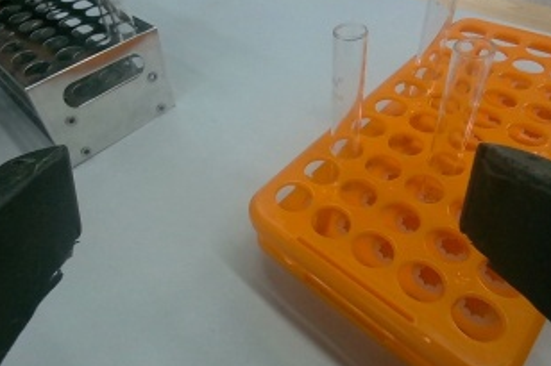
The orange plastic rack at (356, 211) is how far from the test tube at (351, 31)? A rough figure will do. Answer in a sentence.
The distance is about 8 cm.
Report the depth value at the orange plastic rack. A rough figure will do. Tell me briefly.
Roughly 18 cm.
What is the depth value of the test tube at (351, 31)? A rough figure will do. Tell me briefly.
Looks like 17 cm.
